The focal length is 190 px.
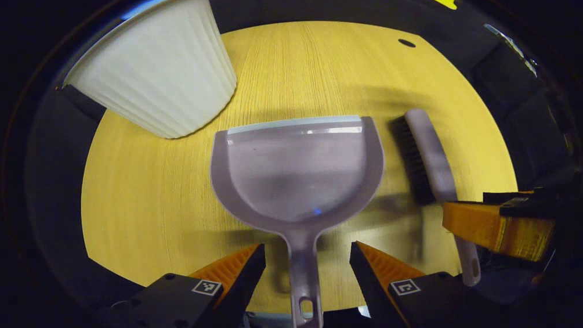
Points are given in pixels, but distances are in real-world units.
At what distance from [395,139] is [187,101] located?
0.810 ft

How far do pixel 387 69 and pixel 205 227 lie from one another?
1.250 feet

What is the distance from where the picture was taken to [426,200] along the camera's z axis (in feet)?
0.56

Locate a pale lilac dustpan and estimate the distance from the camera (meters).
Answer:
[296, 168], 0.195 meters

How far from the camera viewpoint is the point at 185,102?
0.17 meters

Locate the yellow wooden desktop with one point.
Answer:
[136,202]

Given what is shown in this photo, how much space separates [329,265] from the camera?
6.30 inches

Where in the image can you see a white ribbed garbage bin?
(156, 80)

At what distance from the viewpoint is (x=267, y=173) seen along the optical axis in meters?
0.20

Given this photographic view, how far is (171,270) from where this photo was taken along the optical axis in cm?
16.2

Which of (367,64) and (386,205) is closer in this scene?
(386,205)

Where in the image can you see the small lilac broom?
(427, 156)

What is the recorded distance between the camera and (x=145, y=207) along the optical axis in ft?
0.65

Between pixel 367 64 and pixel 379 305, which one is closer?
pixel 379 305

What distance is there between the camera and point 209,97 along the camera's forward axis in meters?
0.19

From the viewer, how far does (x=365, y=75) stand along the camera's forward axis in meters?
0.25

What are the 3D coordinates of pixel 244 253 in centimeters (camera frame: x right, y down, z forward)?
(-3.5, 7.2, 11.7)

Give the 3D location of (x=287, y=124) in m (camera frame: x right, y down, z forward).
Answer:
(-0.005, -0.049, 0.197)

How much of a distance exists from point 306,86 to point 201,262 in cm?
28.8

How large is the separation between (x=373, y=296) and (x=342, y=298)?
0.352ft

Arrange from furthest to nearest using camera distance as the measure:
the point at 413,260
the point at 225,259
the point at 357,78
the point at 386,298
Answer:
the point at 357,78
the point at 413,260
the point at 225,259
the point at 386,298
